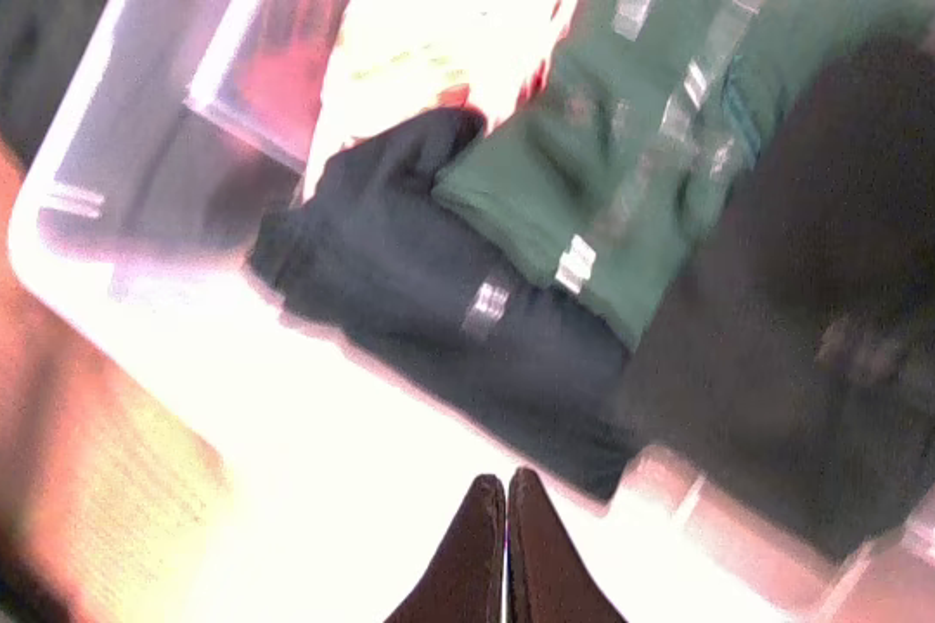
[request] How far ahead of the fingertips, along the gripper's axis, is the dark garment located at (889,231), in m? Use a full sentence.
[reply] The along-axis distance from the fingertips to the dark garment located at (889,231) works out to 0.114 m.
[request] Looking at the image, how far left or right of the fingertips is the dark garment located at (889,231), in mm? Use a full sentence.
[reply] Compared with the fingertips, the dark garment located at (889,231) sits off to the side by 131 mm to the right.
